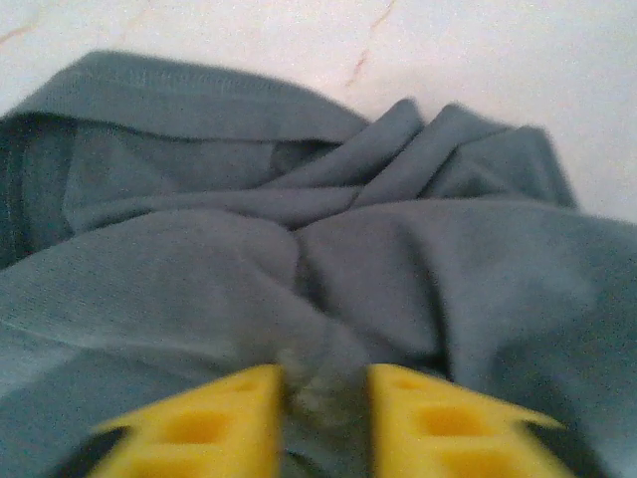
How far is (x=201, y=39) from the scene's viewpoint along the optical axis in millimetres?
145

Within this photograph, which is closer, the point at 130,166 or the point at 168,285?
the point at 168,285

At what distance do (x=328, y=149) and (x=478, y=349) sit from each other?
0.092 metres

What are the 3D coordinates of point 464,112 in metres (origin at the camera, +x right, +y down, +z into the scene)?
(0.061, -0.053, 0.163)

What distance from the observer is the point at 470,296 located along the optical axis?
11.8 cm

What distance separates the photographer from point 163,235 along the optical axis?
110mm

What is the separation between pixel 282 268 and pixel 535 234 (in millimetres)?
80

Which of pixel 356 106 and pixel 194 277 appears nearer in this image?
pixel 194 277

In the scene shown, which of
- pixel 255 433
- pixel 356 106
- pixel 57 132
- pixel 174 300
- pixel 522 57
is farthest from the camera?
pixel 522 57

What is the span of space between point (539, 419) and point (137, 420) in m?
0.068

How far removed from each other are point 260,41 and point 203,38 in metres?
0.022

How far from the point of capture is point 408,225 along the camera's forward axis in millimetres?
125

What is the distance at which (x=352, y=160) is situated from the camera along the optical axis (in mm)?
152

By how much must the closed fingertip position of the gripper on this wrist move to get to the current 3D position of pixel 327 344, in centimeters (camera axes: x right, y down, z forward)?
(0.1, -0.7, 1.0)

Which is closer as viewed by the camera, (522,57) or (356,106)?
(356,106)

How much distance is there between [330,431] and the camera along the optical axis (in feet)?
0.342

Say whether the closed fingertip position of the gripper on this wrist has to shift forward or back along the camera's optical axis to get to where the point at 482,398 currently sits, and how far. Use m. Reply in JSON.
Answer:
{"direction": "back", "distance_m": 0.021}

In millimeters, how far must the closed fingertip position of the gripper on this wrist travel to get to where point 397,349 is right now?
33

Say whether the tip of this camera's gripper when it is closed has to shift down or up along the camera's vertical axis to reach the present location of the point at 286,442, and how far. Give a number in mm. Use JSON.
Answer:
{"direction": "down", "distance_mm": 19}

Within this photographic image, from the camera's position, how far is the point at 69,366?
108mm

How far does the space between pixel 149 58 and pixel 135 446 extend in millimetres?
127

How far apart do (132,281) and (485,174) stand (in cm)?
13.9

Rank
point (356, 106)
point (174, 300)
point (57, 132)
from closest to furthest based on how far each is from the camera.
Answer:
point (174, 300) < point (57, 132) < point (356, 106)

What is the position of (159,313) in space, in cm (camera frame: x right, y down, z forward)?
(-4.2, 2.0, 10.2)

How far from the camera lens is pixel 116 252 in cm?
10.6

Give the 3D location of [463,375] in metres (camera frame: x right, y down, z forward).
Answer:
(0.043, 0.041, 0.115)

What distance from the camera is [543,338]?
11.8 cm
